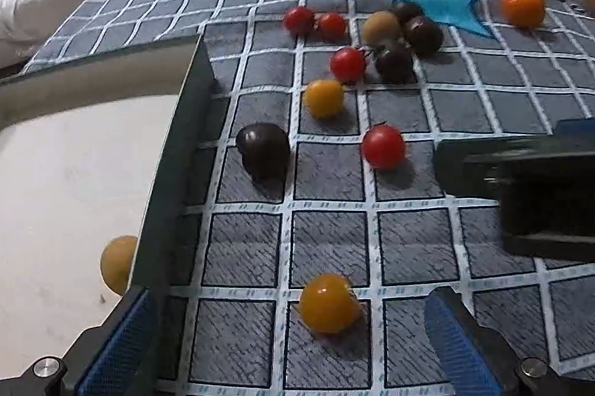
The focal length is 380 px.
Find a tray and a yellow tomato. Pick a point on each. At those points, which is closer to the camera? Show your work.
Tray: pixel (167, 198), depth ~ 16.3 cm
Yellow tomato: pixel (330, 302), depth ~ 13.3 cm
Compare the depths: 13.3 < 16.3
Closer to the camera: yellow tomato
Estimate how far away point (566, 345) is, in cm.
12.0
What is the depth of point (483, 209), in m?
0.16
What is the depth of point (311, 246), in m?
0.17
